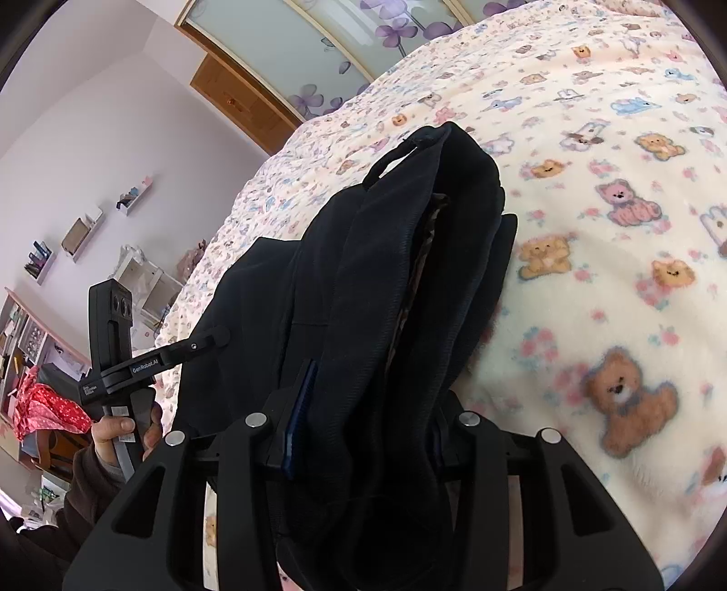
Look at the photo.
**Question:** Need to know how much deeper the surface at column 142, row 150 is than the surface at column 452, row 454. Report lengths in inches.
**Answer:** About 69.2 in.

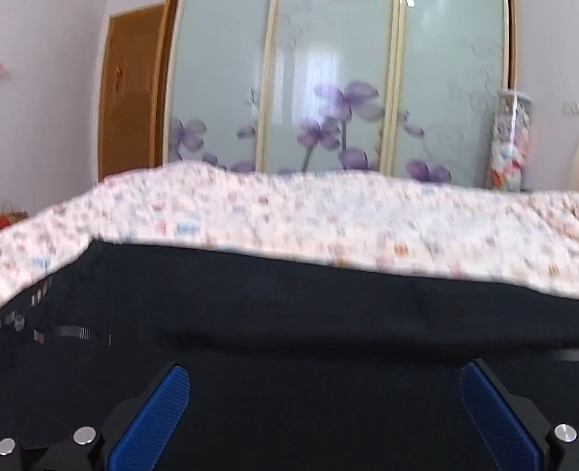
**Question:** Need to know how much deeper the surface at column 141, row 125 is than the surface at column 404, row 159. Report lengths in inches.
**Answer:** About 17.3 in.

